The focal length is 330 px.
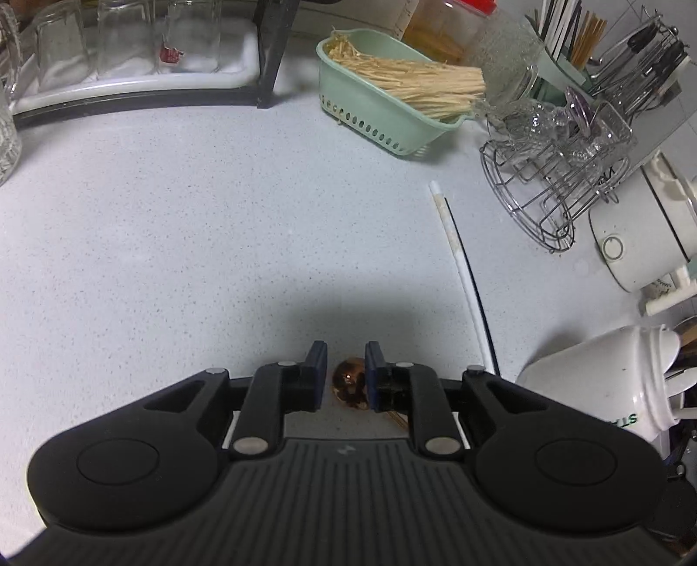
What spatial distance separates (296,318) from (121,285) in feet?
0.348

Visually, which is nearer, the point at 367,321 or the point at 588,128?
the point at 367,321

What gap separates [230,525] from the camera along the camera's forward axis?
0.038m

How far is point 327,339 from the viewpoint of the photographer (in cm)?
18.9

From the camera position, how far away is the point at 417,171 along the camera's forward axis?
28.8cm

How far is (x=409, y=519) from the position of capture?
41mm

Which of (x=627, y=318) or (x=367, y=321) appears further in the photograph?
(x=627, y=318)

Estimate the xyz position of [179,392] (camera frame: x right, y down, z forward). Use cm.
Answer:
(-4.6, 3.2, 7.6)

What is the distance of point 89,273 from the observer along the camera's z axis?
0.149m

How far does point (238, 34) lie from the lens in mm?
268

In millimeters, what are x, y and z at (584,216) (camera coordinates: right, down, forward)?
(385, -94, 426)

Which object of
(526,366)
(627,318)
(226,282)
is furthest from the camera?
(627,318)

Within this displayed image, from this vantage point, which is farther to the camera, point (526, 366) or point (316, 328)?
point (526, 366)

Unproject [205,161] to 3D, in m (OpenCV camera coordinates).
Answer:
(-0.103, -0.081, 0.211)

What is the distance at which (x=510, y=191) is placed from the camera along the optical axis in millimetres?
343

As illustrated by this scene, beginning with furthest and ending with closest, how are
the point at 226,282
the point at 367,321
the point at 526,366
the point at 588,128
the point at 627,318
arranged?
1. the point at 627,318
2. the point at 588,128
3. the point at 526,366
4. the point at 367,321
5. the point at 226,282

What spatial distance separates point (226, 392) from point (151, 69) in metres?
0.281

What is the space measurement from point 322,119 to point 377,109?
6.2 centimetres

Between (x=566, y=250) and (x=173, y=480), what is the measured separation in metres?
0.437

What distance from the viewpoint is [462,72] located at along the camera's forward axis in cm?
24.1

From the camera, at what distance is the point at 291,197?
0.224 m

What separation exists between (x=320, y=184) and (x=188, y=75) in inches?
5.88

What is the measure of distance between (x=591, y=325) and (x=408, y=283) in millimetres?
265
